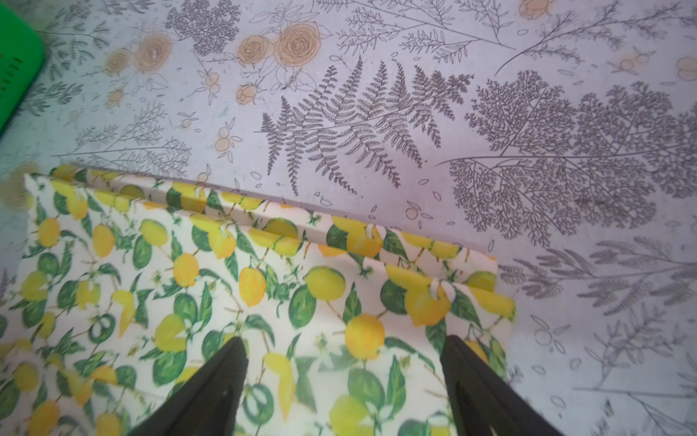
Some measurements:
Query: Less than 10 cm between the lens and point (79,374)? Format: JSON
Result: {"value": false}
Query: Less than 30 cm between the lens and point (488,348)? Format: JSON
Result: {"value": true}
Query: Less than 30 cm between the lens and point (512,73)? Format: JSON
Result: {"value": true}
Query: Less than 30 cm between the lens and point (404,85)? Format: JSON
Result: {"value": true}
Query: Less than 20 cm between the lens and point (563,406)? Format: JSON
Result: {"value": true}
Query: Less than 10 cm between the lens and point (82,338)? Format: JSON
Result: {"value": false}
